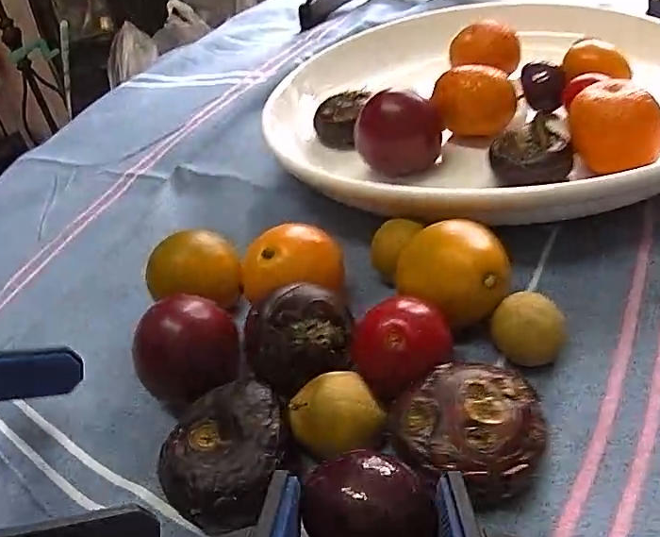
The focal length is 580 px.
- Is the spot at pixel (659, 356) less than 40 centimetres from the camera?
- yes
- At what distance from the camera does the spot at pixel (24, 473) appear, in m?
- 0.193 metres
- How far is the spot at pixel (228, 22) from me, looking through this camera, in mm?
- 629 millimetres
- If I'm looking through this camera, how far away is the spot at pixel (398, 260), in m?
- 0.197 metres
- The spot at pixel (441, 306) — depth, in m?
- 0.178 metres
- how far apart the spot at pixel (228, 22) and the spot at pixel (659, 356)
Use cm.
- 60.4 centimetres
